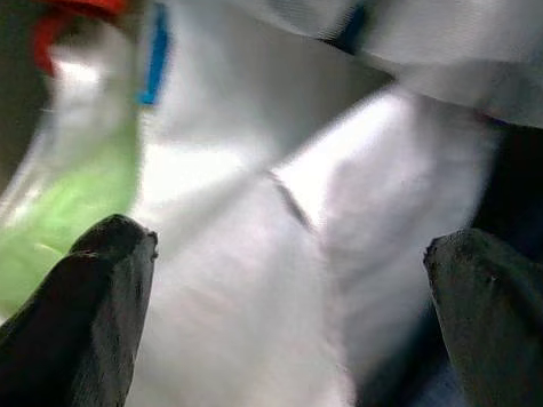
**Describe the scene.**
A blurry close-up shows smooth, whitish material with folds or overlapping edges filling the middle of the view. On the left is something shiny and translucent with a bright green lower part, with red and blue bits near the top. Two dark gripper fingers reach in from the lower left and right.

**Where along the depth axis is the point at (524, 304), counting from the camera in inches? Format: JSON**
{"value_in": 2.7}

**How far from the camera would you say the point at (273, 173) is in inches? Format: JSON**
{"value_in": 5.9}

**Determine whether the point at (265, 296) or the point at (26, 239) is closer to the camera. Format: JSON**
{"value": "point at (265, 296)"}

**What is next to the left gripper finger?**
A shiny, bright green item

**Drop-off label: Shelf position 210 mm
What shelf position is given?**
The shelf position given is 210 mm.

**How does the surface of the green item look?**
Shiny and translucent

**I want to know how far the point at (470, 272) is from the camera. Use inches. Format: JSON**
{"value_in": 3.3}

